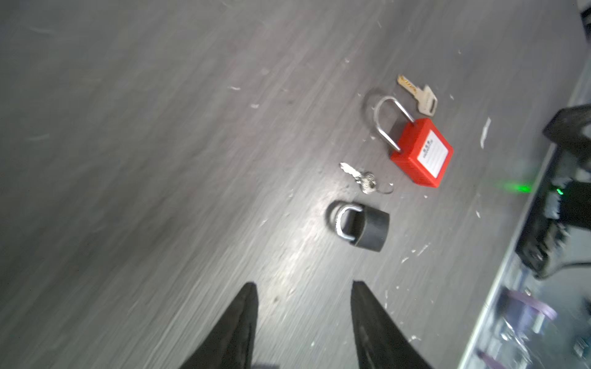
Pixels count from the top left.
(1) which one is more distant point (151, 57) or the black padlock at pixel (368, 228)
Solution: the black padlock at pixel (368, 228)
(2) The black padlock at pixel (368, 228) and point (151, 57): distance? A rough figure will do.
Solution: approx. 173 mm
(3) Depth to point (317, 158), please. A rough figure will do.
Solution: approx. 154 mm
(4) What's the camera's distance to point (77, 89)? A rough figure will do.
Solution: approx. 99 mm
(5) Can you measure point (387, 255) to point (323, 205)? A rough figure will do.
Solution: approx. 85 mm
